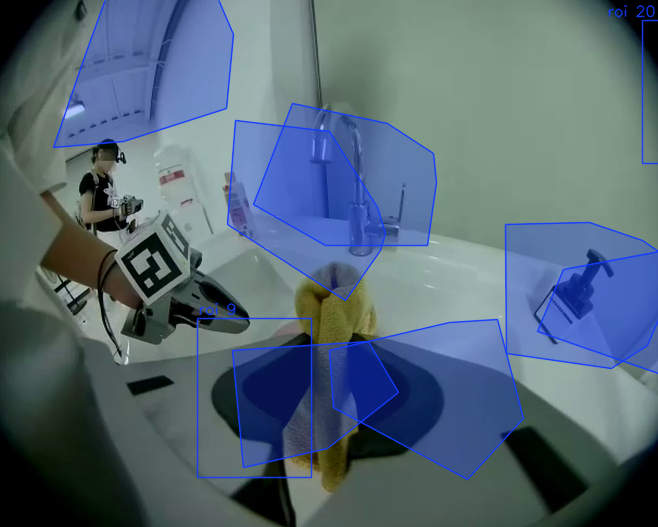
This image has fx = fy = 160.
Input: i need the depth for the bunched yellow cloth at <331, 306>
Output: 100 mm
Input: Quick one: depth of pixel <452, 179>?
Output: 313 mm
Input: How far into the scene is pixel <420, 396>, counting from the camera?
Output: 43 mm
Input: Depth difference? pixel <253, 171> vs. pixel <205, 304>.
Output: 320 mm
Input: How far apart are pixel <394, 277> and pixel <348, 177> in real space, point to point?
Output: 368 mm
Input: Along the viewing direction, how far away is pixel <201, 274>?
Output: 223 mm
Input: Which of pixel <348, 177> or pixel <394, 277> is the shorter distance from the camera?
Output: Pixel <394, 277>
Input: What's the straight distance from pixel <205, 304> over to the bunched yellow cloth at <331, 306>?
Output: 182 mm
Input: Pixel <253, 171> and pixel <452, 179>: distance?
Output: 609 mm
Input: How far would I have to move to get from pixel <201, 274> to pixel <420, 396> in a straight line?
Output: 295 mm
